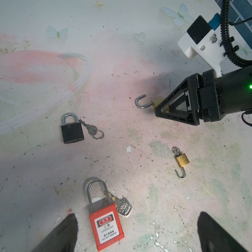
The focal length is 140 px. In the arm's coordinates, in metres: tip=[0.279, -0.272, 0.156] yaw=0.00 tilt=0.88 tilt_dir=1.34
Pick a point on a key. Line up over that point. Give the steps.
Key: pixel (124, 207)
Spot straight below the gripper: (111, 208)
Offset right in the image: about 0.023 m
Offset up in the image: about 0.001 m
Image right, in the arm's axes = (cos(yaw), sin(yaw)) = (cos(0.00), sin(0.00)) = (1.000, 0.000)
Image up, in the arm's axes = (-sin(yaw), cos(yaw)) = (0.000, 1.000)
Move = offset right * image right + offset up * image up = 0.023 * (1.000, 0.000) + 0.001 * (0.000, 1.000) = (0.023, 0.001) m
New position = tip + move = (0.279, -0.272) + (0.023, 0.001) = (0.302, -0.271) m
Length of the move = sqrt(0.023^2 + 0.001^2) = 0.023 m
Lined up already (within 0.02 m)? 0.023 >= 0.02, so no
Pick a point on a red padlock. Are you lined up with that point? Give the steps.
Red padlock: pixel (105, 226)
Spot straight below the gripper: (111, 208)
Offset right in the image: about -0.007 m
Offset up in the image: about -0.021 m
Image right, in the arm's axes = (cos(yaw), sin(yaw)) = (cos(0.00), sin(0.00)) = (1.000, 0.000)
Image up, in the arm's axes = (-sin(yaw), cos(yaw)) = (0.000, 1.000)
Move = offset right * image right + offset up * image up = -0.007 * (1.000, 0.000) + (-0.021) * (0.000, 1.000) = (-0.007, -0.021) m
New position = tip + move = (0.279, -0.272) + (-0.007, -0.021) = (0.272, -0.293) m
Length of the move = sqrt((-0.007)^2 + (-0.021)^2) = 0.022 m
Lined up (within 0.02 m)? 0.022 >= 0.02, so no
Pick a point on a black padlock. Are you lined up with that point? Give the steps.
Black padlock: pixel (72, 131)
Spot straight below the gripper: (111, 208)
Offset right in the image: about -0.072 m
Offset up in the image: about 0.113 m
Image right, in the arm's axes = (cos(yaw), sin(yaw)) = (cos(0.00), sin(0.00)) = (1.000, 0.000)
Image up, in the arm's axes = (-sin(yaw), cos(yaw)) = (0.000, 1.000)
Move = offset right * image right + offset up * image up = -0.072 * (1.000, 0.000) + 0.113 * (0.000, 1.000) = (-0.072, 0.113) m
New position = tip + move = (0.279, -0.272) + (-0.072, 0.113) = (0.207, -0.159) m
Length of the move = sqrt((-0.072)^2 + 0.113^2) = 0.134 m
Lined up (within 0.02 m)? 0.134 >= 0.02, so no
